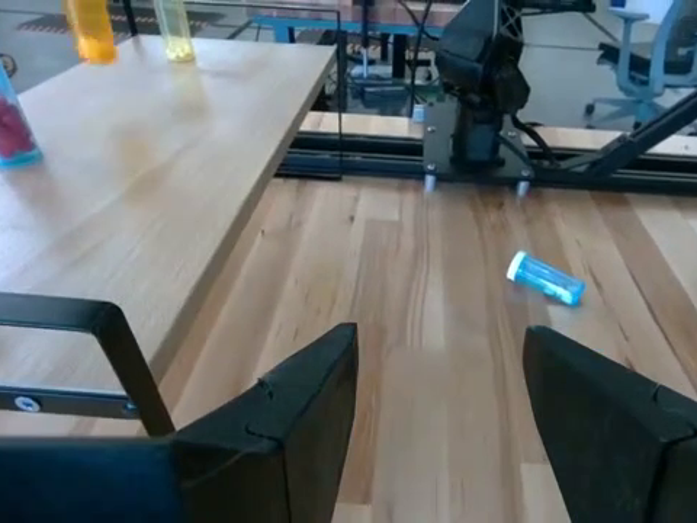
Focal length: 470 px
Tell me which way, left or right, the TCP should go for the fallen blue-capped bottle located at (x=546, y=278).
right
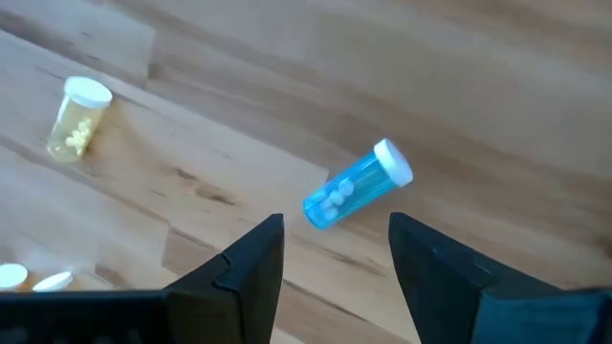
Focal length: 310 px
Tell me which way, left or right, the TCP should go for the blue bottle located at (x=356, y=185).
right
